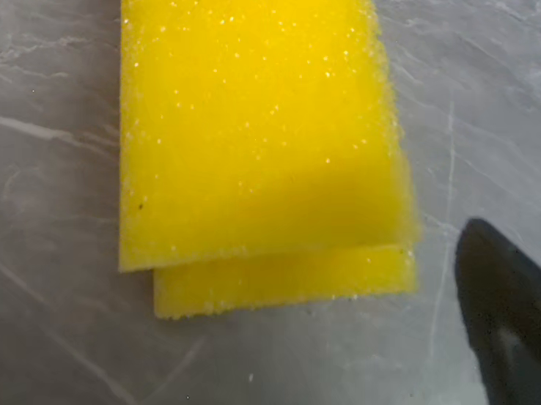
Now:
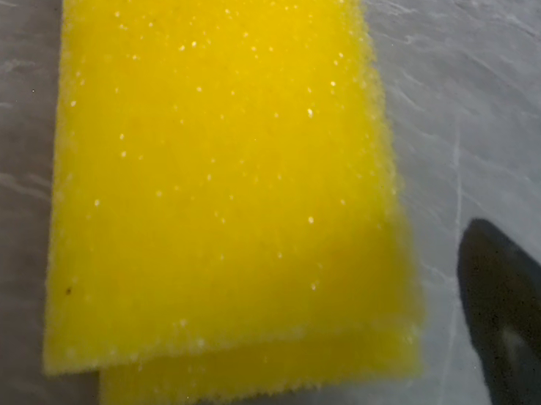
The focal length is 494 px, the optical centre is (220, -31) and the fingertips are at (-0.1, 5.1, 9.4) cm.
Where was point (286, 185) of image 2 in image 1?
[309, 132]
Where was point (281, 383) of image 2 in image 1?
[303, 295]
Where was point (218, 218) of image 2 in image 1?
[255, 156]
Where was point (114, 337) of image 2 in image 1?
[176, 242]
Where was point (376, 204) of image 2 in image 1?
[381, 148]
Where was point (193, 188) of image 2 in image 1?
[234, 133]
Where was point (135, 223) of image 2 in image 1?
[189, 159]
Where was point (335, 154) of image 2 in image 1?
[348, 108]
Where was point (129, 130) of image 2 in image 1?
[182, 87]
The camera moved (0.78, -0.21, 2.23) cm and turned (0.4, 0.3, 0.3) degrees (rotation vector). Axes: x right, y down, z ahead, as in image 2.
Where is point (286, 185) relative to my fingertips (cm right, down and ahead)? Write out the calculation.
In image 1: (309, 132)
Lens distortion: small
With the camera's turn undone = (309, 132) rotated by (-0.4, -0.3, -0.3) degrees = (307, 135)
Parallax in y = 135 - 185 = -50 px
Pixels from centre = 135 - (-31) = 166 px
Depth = (focal length · move down - pixels from centre · move ahead) / parallax = (494 · (-0.21) - 166 · 2.23) / (-50) = (-103.74 - 370.18) / (-50) = -473.92 / (-50) = 9.5 cm
Right of the camera ≈ 1.3 cm
Down from the camera ≈ 3.9 cm
Offset = (right, down, depth) - fingertips = (1.3, 3.9, 9.5) - (-0.1, 5.1, 9.4) = (1.4, -1.2, 0.1) cm
If I closed now, would that point be between the fingertips? maybe
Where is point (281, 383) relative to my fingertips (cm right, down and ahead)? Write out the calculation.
In image 1: (303, 295)
Lens distortion: small
With the camera's turn undone = (303, 295) rotated by (-0.4, -0.3, -0.3) degrees = (302, 299)
Parallax in y = 299 - 383 = -84 px
Pixels from centre = 299 - (-31) = 330 px
Depth = (focal length · move down - pixels from centre · move ahead) / parallax = (494 · (-0.21) - 330 · 2.23) / (-84) = (-103.74 - 735.9) / (-84) = -839.64 / (-84) = 10.0 cm
Right of the camera ≈ 1.3 cm
Down from the camera ≈ 7.9 cm
Offset = (right, down, depth) - fingertips = (1.3, 7.9, 10.0) - (-0.1, 5.1, 9.4) = (1.4, 2.8, 0.6) cm
If I closed now, would that point be between the fingertips? no
